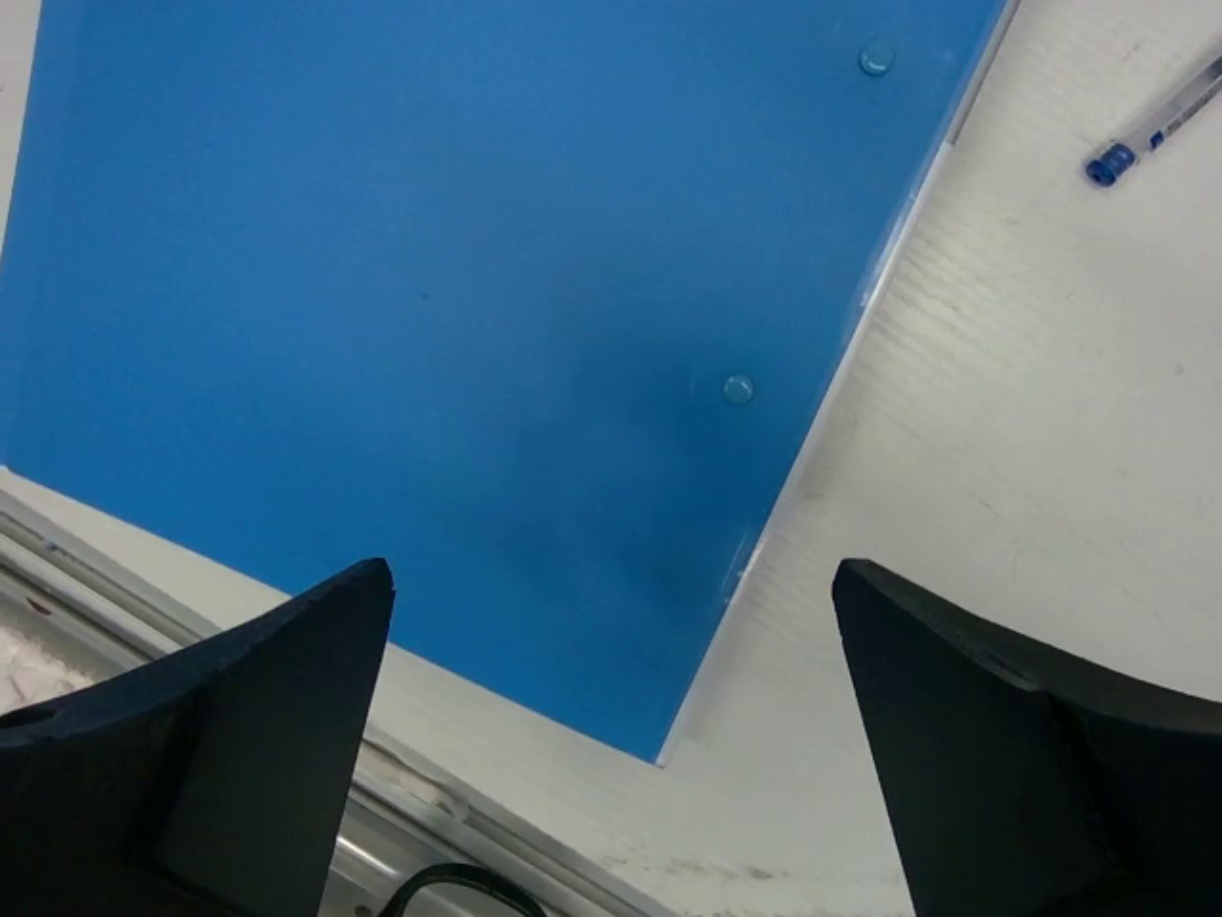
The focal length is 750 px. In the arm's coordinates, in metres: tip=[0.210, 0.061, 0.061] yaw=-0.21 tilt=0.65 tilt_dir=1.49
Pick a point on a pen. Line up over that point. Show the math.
Pen: at (1180, 106)
Where the gripper would land: (635, 499)
Offset right in the picture ≈ 0.140 m
Offset up in the picture ≈ 0.103 m
Picture right, in the arm's axes = (cos(yaw), sin(yaw)) = (cos(-0.21), sin(-0.21)) = (0.978, -0.208)
Picture up, in the arm's axes = (-sin(yaw), cos(yaw)) = (0.208, 0.978)
Move = offset right * picture right + offset up * picture up = 0.140 * (0.978, -0.208) + 0.103 * (0.208, 0.978) = (0.158, 0.072) m
New position = tip + move = (0.210, 0.061) + (0.158, 0.072) = (0.368, 0.133) m
Length of the move = sqrt(0.158^2 + 0.072^2) = 0.174 m
Lined up already (within 0.02 m)? 0.174 >= 0.02, so no
